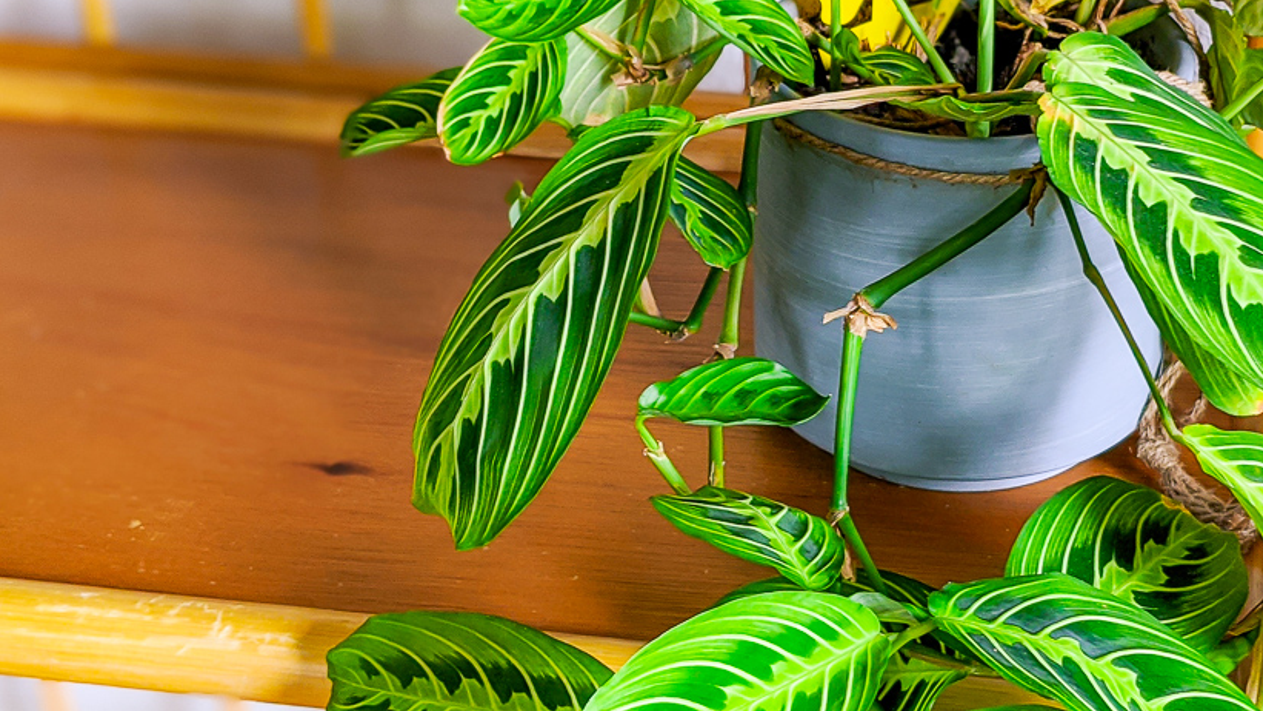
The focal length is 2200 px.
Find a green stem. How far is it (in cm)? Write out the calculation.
Location: (1119, 317)
Opposite edges: (1056, 188), (1179, 440)
Span in the image = sqrt((1179 - 1056)^2 + (440 - 188)^2) = 280 px
Real span: about 7.3 cm
Distance = focal length * real span / span in the image = 2200 * 7.3 / 280 = 57.4 cm
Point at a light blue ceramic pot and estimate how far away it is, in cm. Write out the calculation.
Location: (959, 327)
Opposite edges: (763, 157), (1106, 447)
Span in the image = sqrt((1106 - 763)^2 + (447 - 157)^2) = 449 px
Real span: about 12.5 cm
Distance = focal length * real span / span in the image = 2200 * 12.5 / 449 = 61.2 cm
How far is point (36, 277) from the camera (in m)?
0.79
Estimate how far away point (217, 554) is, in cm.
65.1
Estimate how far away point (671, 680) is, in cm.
46.1
